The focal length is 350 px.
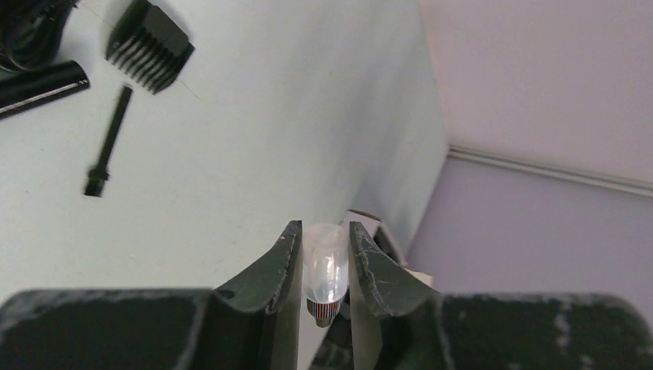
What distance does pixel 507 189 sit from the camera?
909mm

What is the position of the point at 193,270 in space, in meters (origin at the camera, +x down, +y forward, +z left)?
(0.082, 0.336, 0.127)

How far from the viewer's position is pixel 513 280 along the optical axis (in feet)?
2.659

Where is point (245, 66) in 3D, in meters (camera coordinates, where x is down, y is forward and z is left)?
(-0.111, 0.327, 0.076)

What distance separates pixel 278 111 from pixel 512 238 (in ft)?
2.388

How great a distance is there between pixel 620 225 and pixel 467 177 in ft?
1.159

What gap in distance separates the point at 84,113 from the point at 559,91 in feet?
2.429

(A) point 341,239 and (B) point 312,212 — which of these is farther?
(B) point 312,212

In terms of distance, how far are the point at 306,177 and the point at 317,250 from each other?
0.312 m

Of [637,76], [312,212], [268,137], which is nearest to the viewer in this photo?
[268,137]

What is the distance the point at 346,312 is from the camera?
0.518 meters

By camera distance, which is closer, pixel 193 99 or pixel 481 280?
pixel 193 99

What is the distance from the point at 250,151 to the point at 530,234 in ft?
2.513

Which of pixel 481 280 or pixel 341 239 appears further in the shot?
pixel 481 280

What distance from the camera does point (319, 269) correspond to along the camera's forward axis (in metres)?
0.146

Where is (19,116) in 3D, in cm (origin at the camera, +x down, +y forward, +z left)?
(-3.9, 20.3, 17.7)

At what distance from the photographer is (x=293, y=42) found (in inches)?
14.65

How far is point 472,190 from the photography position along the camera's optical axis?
94.3 centimetres

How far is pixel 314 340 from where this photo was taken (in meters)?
0.474

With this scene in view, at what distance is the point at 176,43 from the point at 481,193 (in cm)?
86.4

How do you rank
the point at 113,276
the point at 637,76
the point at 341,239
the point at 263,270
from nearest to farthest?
1. the point at 263,270
2. the point at 341,239
3. the point at 113,276
4. the point at 637,76

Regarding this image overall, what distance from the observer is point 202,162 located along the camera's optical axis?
0.313 metres

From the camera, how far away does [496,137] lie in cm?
85.2
